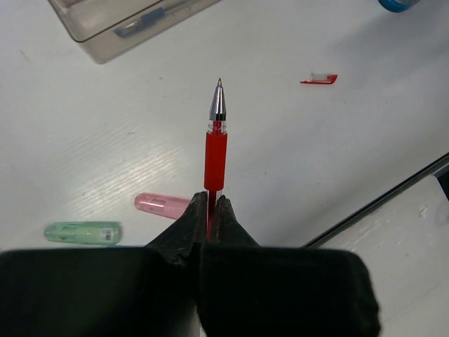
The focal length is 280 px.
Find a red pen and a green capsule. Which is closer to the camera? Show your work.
Red pen: at (215, 136), depth: about 13.0 cm
Green capsule: at (103, 233), depth: about 32.5 cm
Comparison: 13.0 < 32.5
Closer: red pen
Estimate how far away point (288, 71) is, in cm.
36.2
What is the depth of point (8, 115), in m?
0.323
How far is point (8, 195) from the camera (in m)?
0.324
